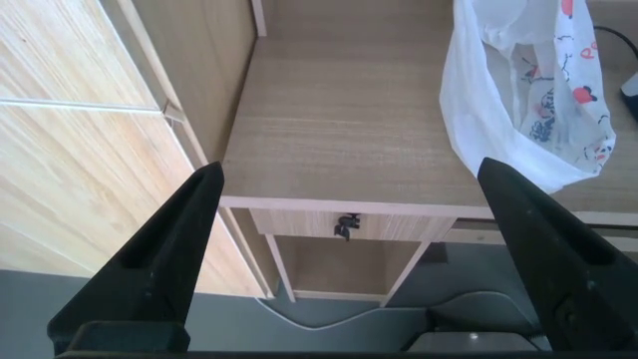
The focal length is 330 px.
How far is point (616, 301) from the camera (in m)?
0.070
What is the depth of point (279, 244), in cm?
65.6
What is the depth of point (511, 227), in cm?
10.7
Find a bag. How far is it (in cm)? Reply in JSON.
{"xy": [518, 90], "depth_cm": 50.6}
